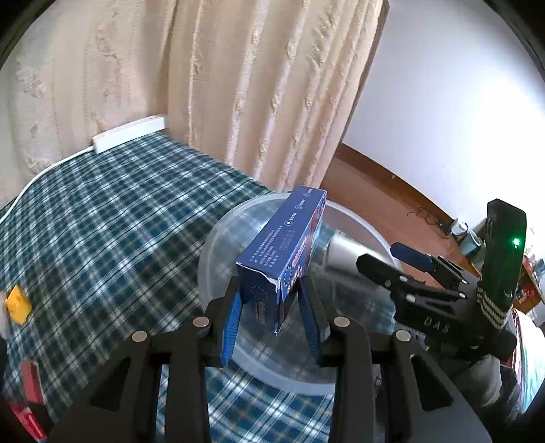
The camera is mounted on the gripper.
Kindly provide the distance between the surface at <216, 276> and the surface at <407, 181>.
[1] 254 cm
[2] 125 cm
1
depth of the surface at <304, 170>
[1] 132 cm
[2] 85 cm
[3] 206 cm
1
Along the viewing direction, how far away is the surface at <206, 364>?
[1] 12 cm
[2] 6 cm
2
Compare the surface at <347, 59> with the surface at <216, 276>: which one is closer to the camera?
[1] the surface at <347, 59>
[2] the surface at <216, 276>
2
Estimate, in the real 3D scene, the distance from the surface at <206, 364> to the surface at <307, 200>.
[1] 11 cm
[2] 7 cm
1
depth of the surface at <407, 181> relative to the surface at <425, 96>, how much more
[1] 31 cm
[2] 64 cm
2
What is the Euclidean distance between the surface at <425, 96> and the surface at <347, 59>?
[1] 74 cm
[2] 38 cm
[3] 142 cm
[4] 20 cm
3
